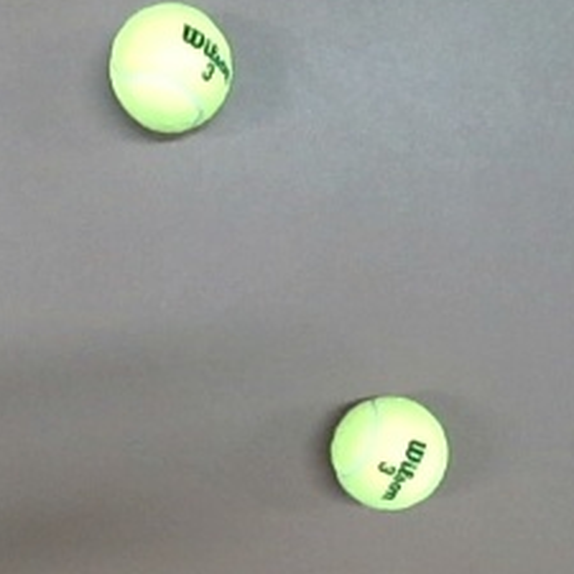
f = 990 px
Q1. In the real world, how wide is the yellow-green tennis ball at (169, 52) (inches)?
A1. approx. 2.6 in

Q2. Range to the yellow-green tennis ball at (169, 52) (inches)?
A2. approx. 20.5 in

